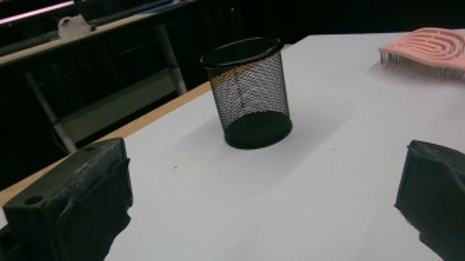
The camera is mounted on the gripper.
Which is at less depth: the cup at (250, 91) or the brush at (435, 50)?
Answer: cup
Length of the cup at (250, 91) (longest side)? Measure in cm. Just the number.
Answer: 12.7
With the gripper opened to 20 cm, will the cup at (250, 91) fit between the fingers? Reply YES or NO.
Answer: YES
